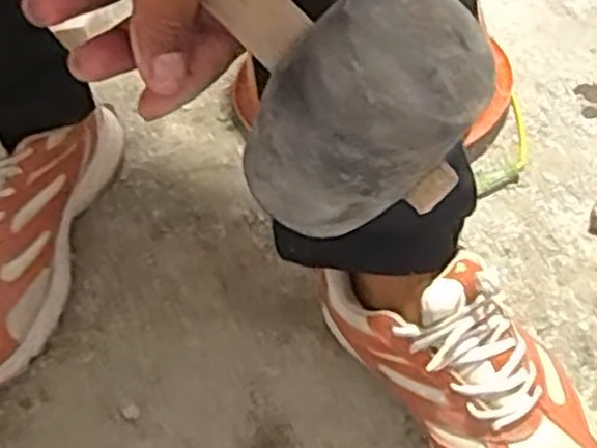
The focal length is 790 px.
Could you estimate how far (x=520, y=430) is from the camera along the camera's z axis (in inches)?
19.49

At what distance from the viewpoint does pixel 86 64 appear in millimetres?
330

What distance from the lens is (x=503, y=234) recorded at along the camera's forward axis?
2.219 ft

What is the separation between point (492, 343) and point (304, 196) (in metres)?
0.237

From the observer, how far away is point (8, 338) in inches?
25.77

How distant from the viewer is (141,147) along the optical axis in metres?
0.819

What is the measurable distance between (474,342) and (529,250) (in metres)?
0.201

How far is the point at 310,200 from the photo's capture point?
1.027ft

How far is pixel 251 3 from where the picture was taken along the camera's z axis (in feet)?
1.012

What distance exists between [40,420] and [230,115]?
1.110 ft

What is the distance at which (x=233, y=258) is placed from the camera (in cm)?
71.3

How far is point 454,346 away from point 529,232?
0.734ft

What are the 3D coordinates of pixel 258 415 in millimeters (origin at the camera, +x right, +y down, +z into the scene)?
(-23, 140, 616)

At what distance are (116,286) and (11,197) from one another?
0.112 m

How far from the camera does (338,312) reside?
1.813ft

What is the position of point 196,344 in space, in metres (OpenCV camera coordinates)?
(-0.073, 0.093, 0.662)

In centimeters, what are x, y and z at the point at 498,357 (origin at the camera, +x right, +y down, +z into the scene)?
(13.0, 8.5, 49.6)
